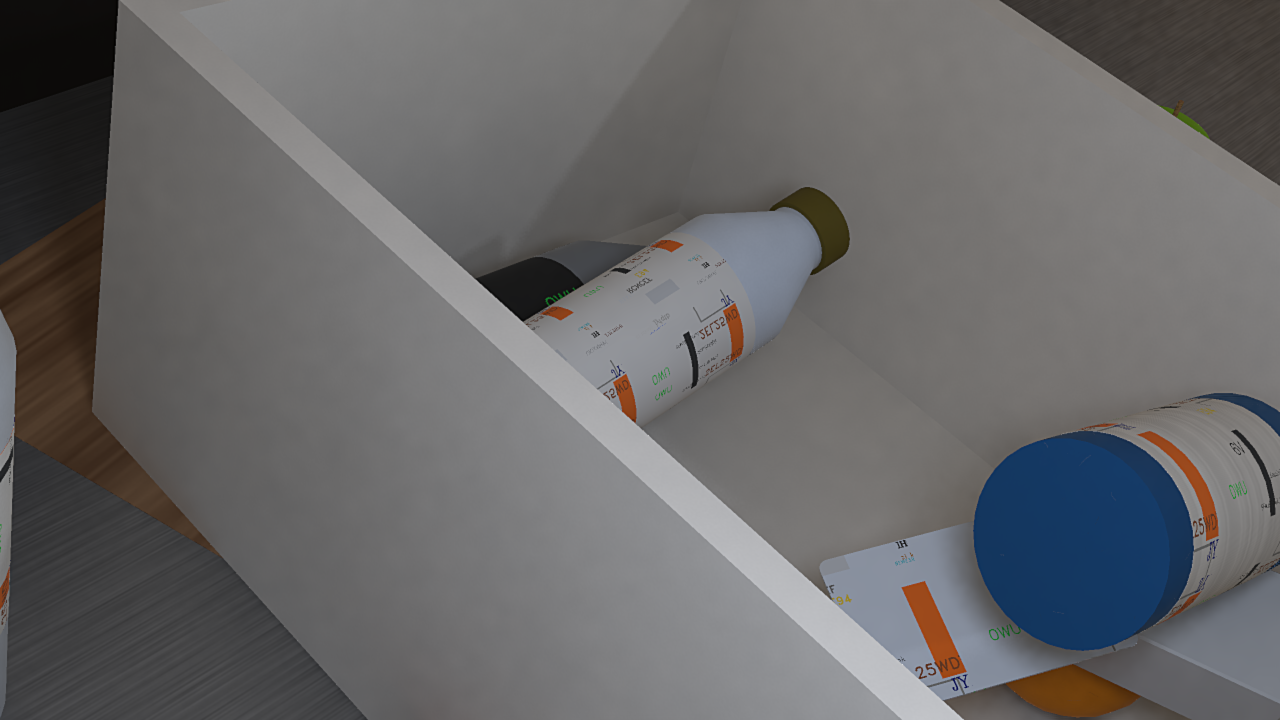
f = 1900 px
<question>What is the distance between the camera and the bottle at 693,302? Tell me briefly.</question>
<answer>About 65cm from the camera.</answer>
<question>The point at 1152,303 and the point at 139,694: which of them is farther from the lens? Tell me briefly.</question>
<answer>That would be the point at 1152,303.</answer>
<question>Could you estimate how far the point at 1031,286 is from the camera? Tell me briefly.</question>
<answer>The point at 1031,286 sits about 72cm away.</answer>
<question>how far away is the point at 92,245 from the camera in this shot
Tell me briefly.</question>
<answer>75cm.</answer>
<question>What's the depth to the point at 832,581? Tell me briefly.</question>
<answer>Roughly 59cm from the viewpoint.</answer>
